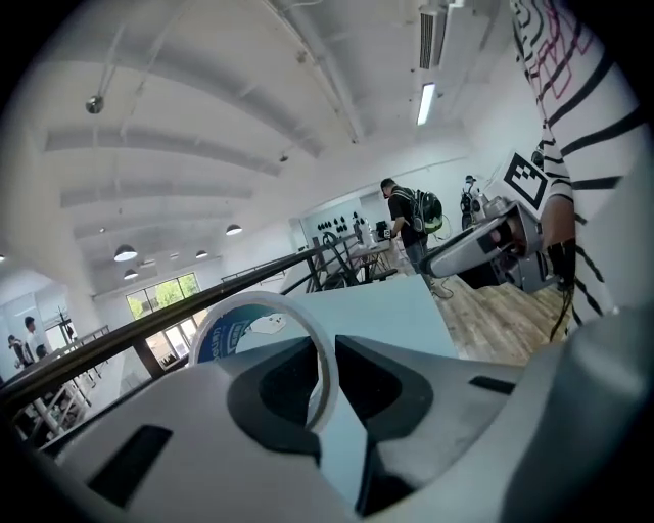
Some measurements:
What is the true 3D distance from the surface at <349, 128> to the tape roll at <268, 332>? 13.9 ft
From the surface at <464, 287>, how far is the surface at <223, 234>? 25.1 ft
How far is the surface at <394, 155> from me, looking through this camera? 11.3 ft
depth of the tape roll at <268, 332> 2.1 ft
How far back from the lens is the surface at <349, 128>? 9.7 ft
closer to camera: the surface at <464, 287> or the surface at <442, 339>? The surface at <442, 339>
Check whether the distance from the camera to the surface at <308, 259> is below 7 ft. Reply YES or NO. YES
